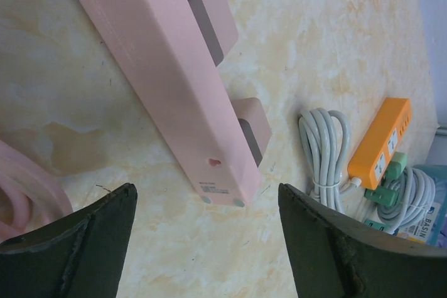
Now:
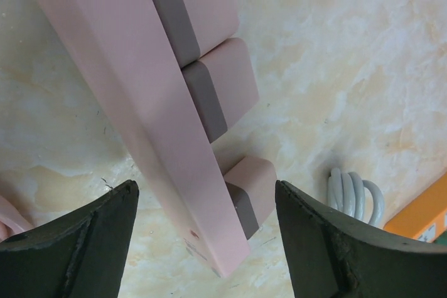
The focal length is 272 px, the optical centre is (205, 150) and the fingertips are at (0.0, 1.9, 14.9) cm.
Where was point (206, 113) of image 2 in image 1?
[207, 38]
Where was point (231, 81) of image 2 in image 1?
[219, 14]
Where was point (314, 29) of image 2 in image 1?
out of view
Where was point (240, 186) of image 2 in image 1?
[241, 117]
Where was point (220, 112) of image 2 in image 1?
[215, 40]
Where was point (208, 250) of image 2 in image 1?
[231, 172]
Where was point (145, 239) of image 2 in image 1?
[160, 198]
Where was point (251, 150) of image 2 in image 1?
[234, 96]
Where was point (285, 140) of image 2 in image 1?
[259, 87]
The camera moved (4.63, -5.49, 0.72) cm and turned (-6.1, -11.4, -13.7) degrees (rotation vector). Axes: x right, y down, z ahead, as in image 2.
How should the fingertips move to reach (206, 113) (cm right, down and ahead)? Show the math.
Match in image 1: (207, 38)
Lens distortion: small
Without the rotation = (207, 38) rotated by (6.1, 11.4, 13.7) degrees = (296, 9)
Parallax in y = 9 - 113 = -104 px
Pixels from centre = 9 - 150 = -141 px
Depth = (focal length · move down - pixels from centre · move ahead) / parallax = (272 · (-5.49) - (-141) · 0.72) / (-104) = (-1493.28 - (-101.52)) / (-104) = -1391.76 / (-104) = 13.4 cm
Right of the camera = (x - centre x) · depth / focal length = (206 - 205) · 13.4 / 272 = 0.0 cm
Down from the camera = (y - centre y) · depth / focal length = (113 - 150) · 13.4 / 272 = -1.8 cm
From the fingertips = (right, down, depth) - fingertips = (0.0, -1.8, 13.4) - (0.0, 1.9, 14.9) = (0.0, -3.7, -1.5) cm
If I closed now, would that point be between the fingertips? no
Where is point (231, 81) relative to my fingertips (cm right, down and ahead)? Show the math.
Match in image 1: (219, 14)
Lens distortion: small
Without the rotation = (219, 14) rotated by (6.1, 11.4, 13.7) degrees = (316, -16)
Parallax in y = -16 - 81 = -97 px
Pixels from centre = -16 - 150 = -166 px
Depth = (focal length · move down - pixels from centre · move ahead) / parallax = (272 · (-5.49) - (-166) · 0.72) / (-97) = (-1493.28 - (-119.52)) / (-97) = -1373.76 / (-97) = 14.2 cm
Right of the camera = (x - centre x) · depth / focal length = (231 - 205) · 14.2 / 272 = 1.4 cm
Down from the camera = (y - centre y) · depth / focal length = (81 - 150) · 14.2 / 272 = -3.6 cm
From the fingertips = (right, down, depth) - fingertips = (1.4, -3.6, 14.2) - (0.0, 1.9, 14.9) = (1.4, -5.5, -0.7) cm
If I closed now, would that point be between the fingertips? no
